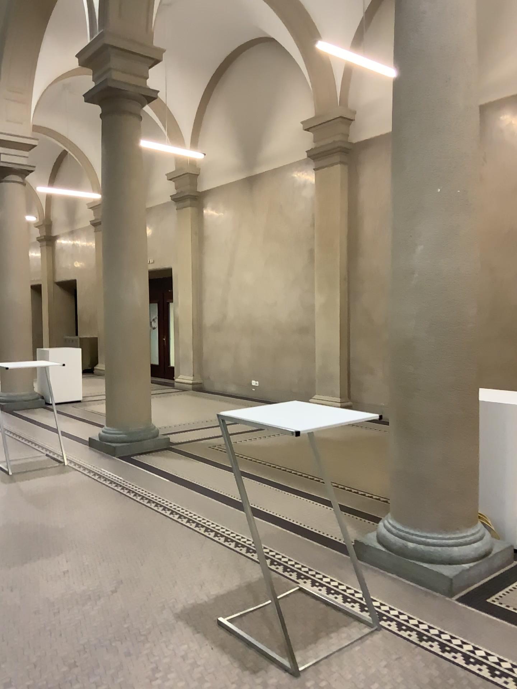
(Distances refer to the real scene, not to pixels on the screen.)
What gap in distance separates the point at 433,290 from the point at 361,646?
1941 millimetres

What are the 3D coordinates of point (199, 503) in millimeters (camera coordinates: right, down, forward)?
(-485, 1388, 4785)

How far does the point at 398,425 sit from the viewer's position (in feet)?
11.9

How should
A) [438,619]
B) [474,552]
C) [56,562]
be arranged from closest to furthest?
[438,619]
[474,552]
[56,562]

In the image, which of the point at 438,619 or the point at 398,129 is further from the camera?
the point at 398,129

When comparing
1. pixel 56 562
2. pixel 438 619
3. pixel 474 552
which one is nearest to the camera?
pixel 438 619

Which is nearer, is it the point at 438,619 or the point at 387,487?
the point at 438,619

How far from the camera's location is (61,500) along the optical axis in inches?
190

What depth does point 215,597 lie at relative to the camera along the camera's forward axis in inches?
127

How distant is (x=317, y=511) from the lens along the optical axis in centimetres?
459

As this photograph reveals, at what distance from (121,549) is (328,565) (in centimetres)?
140

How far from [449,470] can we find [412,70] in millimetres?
2421

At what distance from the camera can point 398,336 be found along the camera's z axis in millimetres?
3580

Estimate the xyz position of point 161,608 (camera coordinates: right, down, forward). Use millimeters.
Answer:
(-520, 1474, 3115)

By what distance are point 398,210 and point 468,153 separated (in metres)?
0.50

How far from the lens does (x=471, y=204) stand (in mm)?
3430

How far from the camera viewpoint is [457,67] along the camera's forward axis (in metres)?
3.33

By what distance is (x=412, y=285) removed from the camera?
3.45m

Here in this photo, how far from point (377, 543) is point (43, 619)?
1.99 metres

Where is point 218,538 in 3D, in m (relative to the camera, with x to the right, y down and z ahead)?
(-0.28, 1.43, 4.08)

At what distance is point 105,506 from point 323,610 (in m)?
2.33

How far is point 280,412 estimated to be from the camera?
2.96 metres
